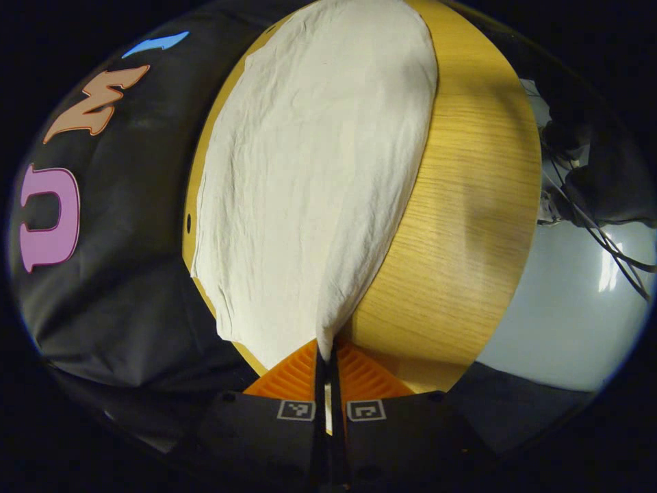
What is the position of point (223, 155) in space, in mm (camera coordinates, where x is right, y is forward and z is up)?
(-145, 253, 142)

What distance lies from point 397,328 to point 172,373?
737mm

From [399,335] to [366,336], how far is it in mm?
23

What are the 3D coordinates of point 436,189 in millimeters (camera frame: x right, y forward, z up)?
(50, 89, 30)

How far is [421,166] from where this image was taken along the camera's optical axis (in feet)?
0.30

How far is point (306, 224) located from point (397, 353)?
11.2cm

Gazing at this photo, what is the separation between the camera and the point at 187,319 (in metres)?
0.57

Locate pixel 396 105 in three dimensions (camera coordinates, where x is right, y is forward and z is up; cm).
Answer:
(3.7, 9.3, 8.9)

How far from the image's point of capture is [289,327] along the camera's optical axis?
17.2 centimetres

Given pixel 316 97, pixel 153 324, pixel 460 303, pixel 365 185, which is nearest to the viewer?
pixel 460 303

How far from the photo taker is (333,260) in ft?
0.41

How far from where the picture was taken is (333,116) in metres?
0.13

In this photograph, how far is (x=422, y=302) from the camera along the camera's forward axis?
3.81 inches

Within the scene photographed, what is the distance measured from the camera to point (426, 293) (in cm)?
9.6

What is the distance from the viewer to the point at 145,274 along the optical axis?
1.636ft

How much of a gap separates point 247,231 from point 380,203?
154 mm

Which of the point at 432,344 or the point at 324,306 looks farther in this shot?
the point at 324,306

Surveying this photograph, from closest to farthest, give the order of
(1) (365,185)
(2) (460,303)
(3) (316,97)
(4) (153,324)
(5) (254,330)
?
(2) (460,303)
(1) (365,185)
(3) (316,97)
(5) (254,330)
(4) (153,324)

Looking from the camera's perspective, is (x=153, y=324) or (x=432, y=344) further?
(x=153, y=324)

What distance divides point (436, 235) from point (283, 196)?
0.12m

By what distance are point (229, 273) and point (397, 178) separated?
0.22m

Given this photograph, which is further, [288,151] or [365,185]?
[288,151]

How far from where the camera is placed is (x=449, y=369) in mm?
83
